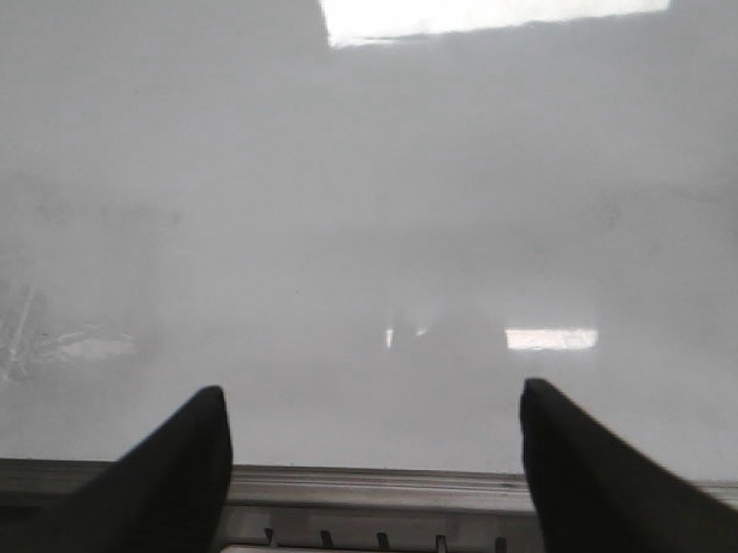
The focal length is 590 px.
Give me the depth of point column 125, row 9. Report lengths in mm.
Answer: Depth: 333 millimetres.
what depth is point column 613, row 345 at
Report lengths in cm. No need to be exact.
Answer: Its depth is about 29 centimetres.
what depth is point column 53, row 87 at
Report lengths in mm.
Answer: About 339 millimetres from the camera.
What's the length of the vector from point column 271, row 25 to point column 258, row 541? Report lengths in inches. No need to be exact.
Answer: About 14 inches apart.
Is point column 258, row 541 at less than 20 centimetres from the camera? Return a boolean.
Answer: False
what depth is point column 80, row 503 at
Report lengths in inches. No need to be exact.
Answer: Estimated at 3 inches.
